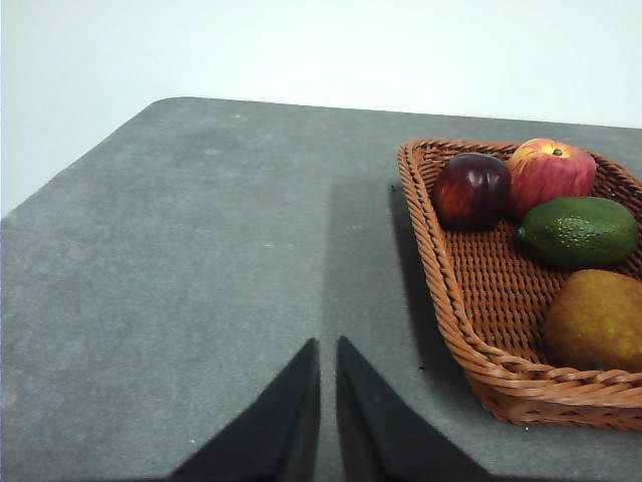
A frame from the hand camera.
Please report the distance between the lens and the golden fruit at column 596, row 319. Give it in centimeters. Depth: 24.2 centimeters.
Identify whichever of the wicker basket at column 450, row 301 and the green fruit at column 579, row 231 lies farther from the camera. The green fruit is further away.
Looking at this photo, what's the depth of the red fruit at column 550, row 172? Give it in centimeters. I'd say 36.2 centimeters.
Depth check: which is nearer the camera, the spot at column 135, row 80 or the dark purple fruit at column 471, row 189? I'd say the dark purple fruit at column 471, row 189.
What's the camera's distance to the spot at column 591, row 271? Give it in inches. I'd say 10.7 inches.
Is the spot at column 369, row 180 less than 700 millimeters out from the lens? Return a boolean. true
